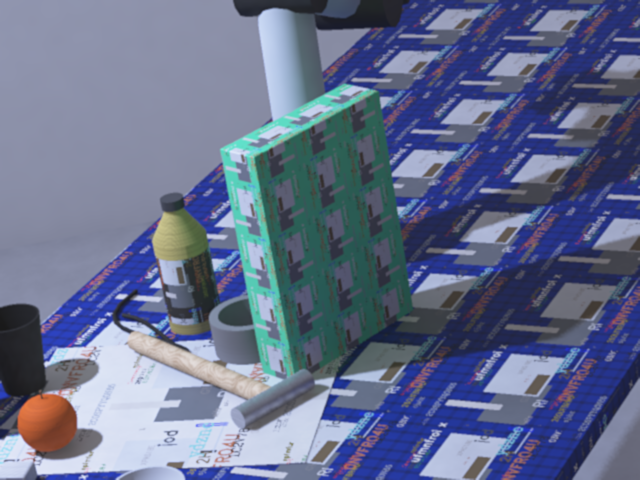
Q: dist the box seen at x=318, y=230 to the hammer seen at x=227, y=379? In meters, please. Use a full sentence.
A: In the real scene, the box seen at x=318, y=230 and the hammer seen at x=227, y=379 are separated by 0.21 meters, point to point.
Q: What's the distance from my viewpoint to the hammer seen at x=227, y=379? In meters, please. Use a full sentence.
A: The hammer seen at x=227, y=379 has a depth from the camera of 2.79 meters.
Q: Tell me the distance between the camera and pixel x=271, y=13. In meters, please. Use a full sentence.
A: Relative to the camera, pixel x=271, y=13 sits at a depth of 2.93 meters.
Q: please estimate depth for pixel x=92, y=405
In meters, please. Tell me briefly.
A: Along the camera's viewing axis, pixel x=92, y=405 is 2.83 meters out.
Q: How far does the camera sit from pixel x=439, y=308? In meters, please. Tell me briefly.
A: The depth of pixel x=439, y=308 is 2.93 meters.
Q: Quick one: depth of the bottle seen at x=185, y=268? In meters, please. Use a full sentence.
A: From the lens, the bottle seen at x=185, y=268 is about 2.93 meters away.
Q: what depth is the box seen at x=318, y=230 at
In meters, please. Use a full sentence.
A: Relative to the camera, the box seen at x=318, y=230 sits at a depth of 2.78 meters.
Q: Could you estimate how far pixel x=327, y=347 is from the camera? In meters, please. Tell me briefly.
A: The distance between the lens and pixel x=327, y=347 is 2.83 meters.
